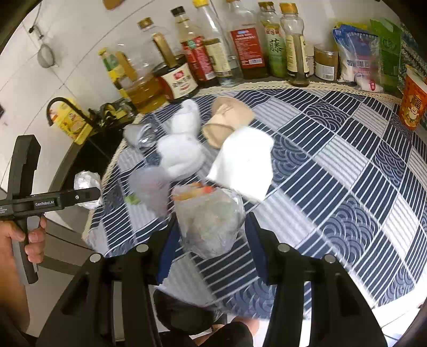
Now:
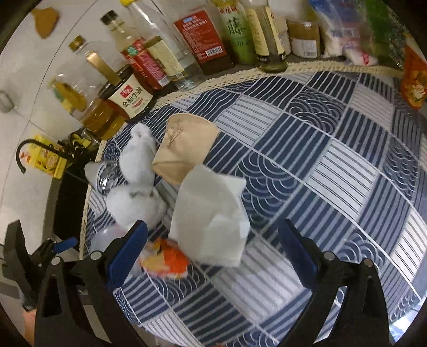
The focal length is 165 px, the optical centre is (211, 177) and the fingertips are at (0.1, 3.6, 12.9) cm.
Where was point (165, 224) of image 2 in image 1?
[199, 176]
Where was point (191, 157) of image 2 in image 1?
[235, 126]
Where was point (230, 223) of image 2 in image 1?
[263, 167]
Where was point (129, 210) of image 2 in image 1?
[181, 150]
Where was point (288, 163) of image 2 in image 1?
[302, 144]
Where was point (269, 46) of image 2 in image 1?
[298, 65]
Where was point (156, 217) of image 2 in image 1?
[196, 166]
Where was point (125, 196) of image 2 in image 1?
[181, 138]
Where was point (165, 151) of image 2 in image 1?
[220, 117]
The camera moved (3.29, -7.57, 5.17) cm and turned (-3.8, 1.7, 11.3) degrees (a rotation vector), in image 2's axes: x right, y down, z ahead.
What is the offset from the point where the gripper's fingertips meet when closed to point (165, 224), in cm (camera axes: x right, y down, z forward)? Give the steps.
Match in image 1: (199, 176)
Lens distortion: small
Without the rotation = (199, 176) rotated by (3.8, -1.7, -11.3) degrees = (193, 168)
Shift in y = 168 − 224 = -56 px
Pixels from centre = 168 − 177 = -9 px
Depth = (focal length × move down − pixels from centre × move ahead) / shift = (165 × (-7.57) − (-9) × 5.17) / (-56) = (-1249.05 − (-46.53)) / (-56) = -1202.52 / (-56) = 21.5 cm
Right of the camera ≈ -6.3 cm
Down from the camera ≈ 6.5 cm
From the fingertips = (right, down, depth) − fingertips = (-6.3, 6.5, 21.5) − (0.1, 3.6, 12.9) = (-6.4, 2.9, 8.6) cm
Would the fingertips close on that exact spot? no
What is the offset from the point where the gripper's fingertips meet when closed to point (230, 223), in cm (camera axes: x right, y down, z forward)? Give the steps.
Match in image 1: (263, 167)
Lens distortion: small
Without the rotation = (263, 167) rotated by (3.8, -1.7, -11.3) degrees = (254, 147)
Shift in y = 147 − 223 = -76 px
Pixels from centre = 147 − 177 = -30 px
Depth = (focal length × move down − pixels from centre × move ahead) / shift = (165 × (-7.57) − (-30) × 5.17) / (-76) = (-1249.05 − (-155.1)) / (-76) = -1093.95 / (-76) = 14.4 cm
Right of the camera ≈ 1.7 cm
Down from the camera ≈ 4.2 cm
From the fingertips = (right, down, depth) − fingertips = (1.7, 4.2, 14.4) − (0.1, 3.6, 12.9) = (1.6, 0.6, 1.5) cm
Would the fingertips close on that exact spot? maybe
